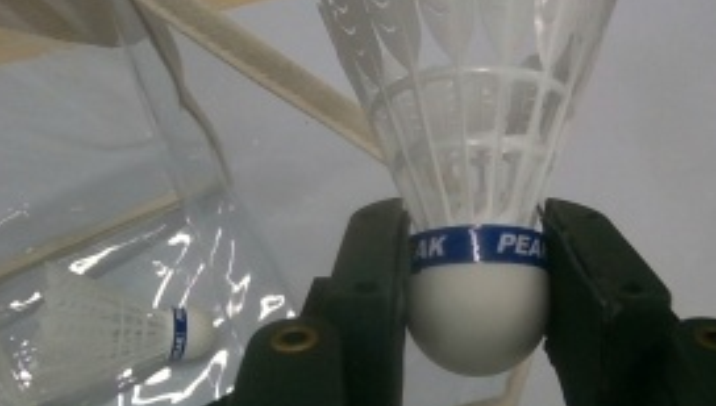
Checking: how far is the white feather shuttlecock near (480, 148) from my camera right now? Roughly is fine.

8 cm, roughly.

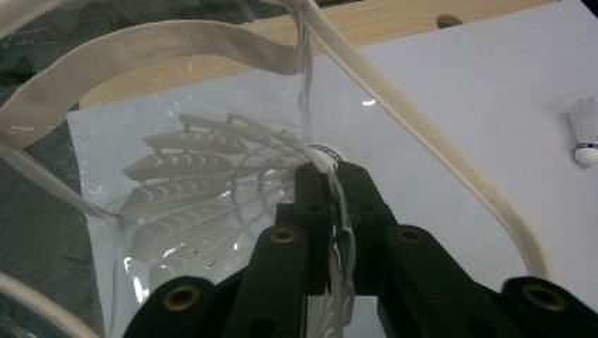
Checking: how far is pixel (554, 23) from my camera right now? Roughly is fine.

50 cm, roughly.

